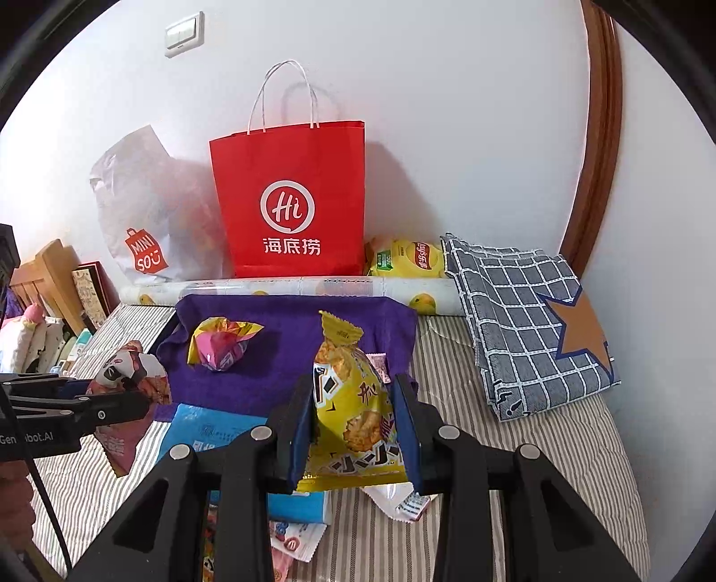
Figure out the depth difference between point column 461, row 143 and the closer yellow cracker bag at column 353, row 403
(A) 0.570 m (B) 0.143 m (C) 0.285 m
-> (C)
What distance is there between point column 139, row 218 and the yellow cracker bag at column 353, row 403?
(A) 0.297 m (B) 0.464 m
-> (B)
Does point column 342, row 310 or point column 237, row 530 sit farther from the camera?
(A) point column 342, row 310 (B) point column 237, row 530
-> (A)
What depth would a depth sensor at the camera report for point column 477, row 151?
(A) 0.642 m (B) 0.393 m
-> (B)
For this image, is point column 351, row 203 less than 0.16 m away from the camera?
(A) No (B) Yes
-> (A)
How far does the camera sit from point column 355, row 83?
(A) 0.599 m (B) 0.332 m
-> (B)
